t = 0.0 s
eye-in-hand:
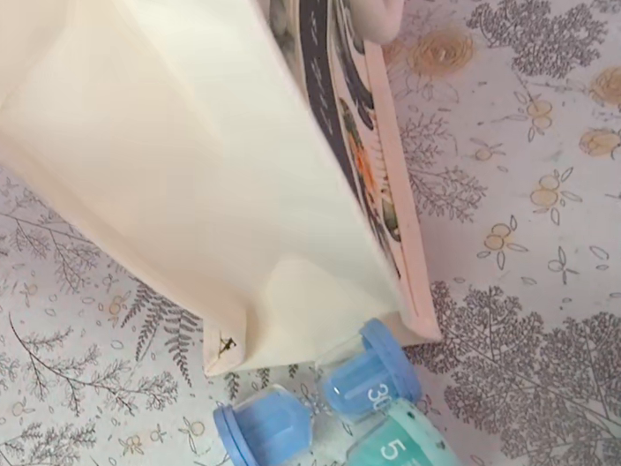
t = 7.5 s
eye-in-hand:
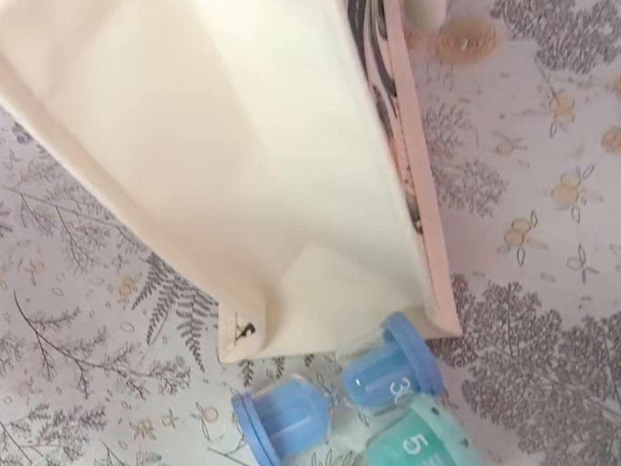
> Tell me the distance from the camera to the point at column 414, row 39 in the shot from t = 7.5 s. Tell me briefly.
469 mm, roughly.
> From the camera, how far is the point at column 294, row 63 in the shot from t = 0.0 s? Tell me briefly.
Around 214 mm.
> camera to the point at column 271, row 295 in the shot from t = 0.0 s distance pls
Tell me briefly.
Close to 348 mm.
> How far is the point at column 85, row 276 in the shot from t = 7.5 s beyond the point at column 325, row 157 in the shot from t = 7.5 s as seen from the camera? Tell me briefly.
Estimated 160 mm.
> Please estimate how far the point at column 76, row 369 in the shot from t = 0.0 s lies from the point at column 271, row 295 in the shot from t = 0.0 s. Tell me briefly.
Roughly 149 mm in a straight line.
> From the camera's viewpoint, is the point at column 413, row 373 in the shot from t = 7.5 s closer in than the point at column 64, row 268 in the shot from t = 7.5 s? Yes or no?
Yes
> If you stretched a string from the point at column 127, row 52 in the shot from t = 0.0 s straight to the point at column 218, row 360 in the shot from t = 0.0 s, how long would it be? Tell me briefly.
I get 205 mm.
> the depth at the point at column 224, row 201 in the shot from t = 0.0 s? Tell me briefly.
I'd estimate 279 mm.
